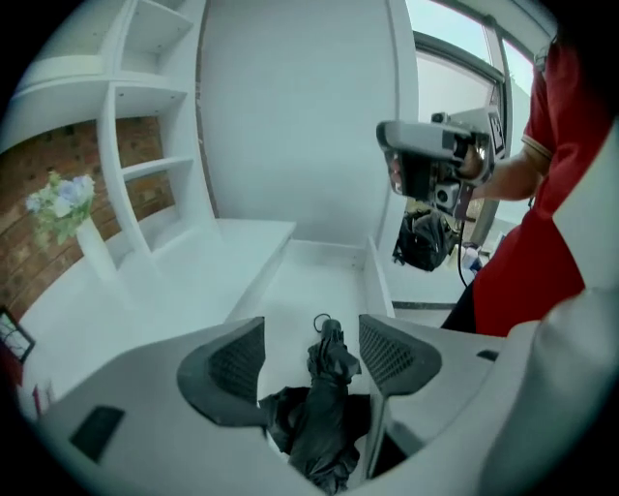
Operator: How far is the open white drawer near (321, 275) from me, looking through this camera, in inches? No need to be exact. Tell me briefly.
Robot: Depth: 18 in.
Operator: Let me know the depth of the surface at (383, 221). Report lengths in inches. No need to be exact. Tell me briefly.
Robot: Close to 28 in.
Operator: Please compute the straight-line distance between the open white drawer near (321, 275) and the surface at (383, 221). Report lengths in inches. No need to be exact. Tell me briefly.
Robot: Roughly 19 in in a straight line.
